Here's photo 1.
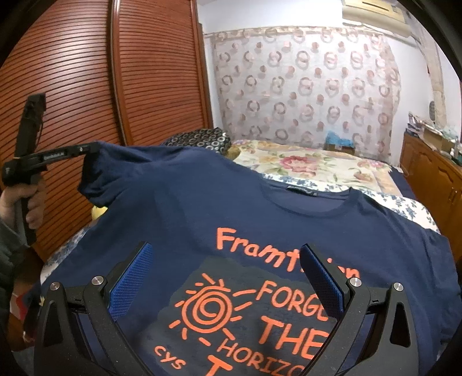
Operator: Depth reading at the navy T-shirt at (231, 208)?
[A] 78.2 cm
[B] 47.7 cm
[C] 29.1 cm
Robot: C
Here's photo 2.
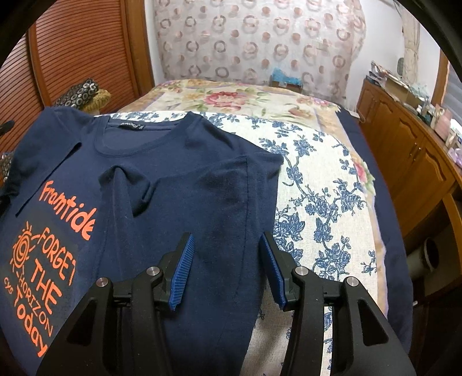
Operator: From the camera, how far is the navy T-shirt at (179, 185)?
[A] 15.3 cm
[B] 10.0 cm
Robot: A
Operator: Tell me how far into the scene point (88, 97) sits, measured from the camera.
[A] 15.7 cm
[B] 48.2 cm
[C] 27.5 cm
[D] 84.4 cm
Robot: C
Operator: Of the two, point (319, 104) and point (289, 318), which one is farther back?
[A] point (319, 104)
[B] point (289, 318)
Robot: A
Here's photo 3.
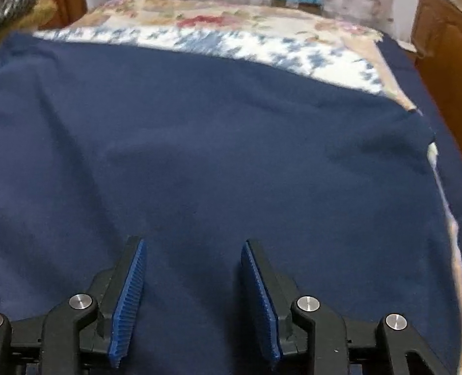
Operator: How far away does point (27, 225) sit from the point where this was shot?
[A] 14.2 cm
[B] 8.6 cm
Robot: A
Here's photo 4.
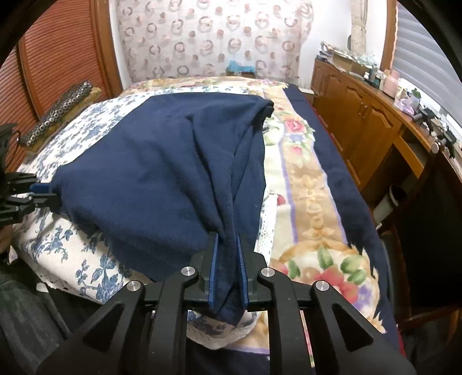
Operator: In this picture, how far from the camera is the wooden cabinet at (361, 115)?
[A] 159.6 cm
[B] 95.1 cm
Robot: B
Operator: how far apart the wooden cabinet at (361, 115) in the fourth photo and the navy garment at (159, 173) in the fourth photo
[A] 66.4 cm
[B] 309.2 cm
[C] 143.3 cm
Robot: C
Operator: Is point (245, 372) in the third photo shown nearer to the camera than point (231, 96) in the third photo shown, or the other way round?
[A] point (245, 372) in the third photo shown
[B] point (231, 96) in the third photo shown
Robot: A
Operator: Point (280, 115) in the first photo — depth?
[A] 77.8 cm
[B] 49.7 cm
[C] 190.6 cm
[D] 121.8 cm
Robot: C
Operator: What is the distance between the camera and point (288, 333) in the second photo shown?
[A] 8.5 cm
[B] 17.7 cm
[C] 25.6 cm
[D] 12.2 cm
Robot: A
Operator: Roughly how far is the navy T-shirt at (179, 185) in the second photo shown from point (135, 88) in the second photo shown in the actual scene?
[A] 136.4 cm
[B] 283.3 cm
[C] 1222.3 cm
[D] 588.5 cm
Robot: A
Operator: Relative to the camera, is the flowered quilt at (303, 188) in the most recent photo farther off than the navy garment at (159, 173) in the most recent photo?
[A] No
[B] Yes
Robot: B
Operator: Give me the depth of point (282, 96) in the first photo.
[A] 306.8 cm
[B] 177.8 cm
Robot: B
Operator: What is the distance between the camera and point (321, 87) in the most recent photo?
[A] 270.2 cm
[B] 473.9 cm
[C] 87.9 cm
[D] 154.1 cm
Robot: D
